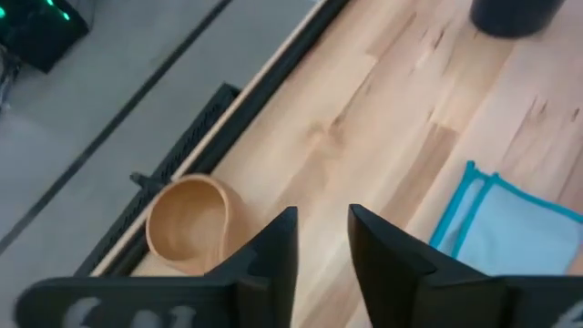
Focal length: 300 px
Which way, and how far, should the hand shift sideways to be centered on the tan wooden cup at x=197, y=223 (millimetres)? 123mm to the left
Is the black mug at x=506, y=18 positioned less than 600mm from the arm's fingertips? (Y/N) Y
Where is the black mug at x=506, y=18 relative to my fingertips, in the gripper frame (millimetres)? 231mm to the right, 101mm up, 275mm forward
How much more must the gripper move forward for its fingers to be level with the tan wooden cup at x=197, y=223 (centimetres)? 20.1cm
